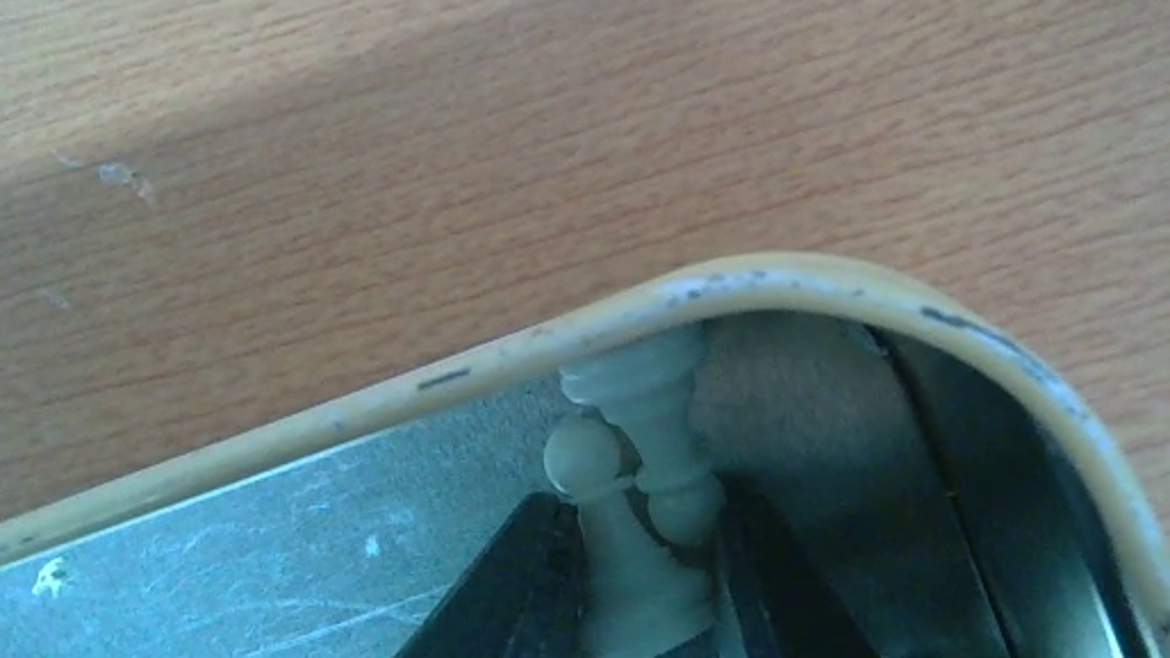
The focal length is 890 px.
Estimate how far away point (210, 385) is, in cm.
10.8
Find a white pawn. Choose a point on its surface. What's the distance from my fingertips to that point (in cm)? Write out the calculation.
Where the fingertips would meet: pixel (654, 534), depth ≈ 9.6 cm
White pawn: pixel (649, 604), depth ≈ 8.9 cm
Forward = object depth - fingertip depth = 8.9 - 9.6 = -0.7 cm
Right of the fingertips ≈ -0.1 cm
Down from the fingertips ≈ 0.5 cm
Straight-line distance = √(forward² + right² + down²) = √((-0.7)² + (-0.1)² + 0.5²) = 0.9 cm
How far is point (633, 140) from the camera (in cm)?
10.6
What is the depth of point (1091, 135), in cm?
10.3
